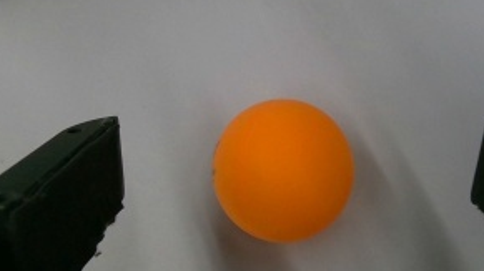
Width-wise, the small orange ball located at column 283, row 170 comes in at 3.8 cm.
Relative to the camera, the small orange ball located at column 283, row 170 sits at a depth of 9.1 cm.
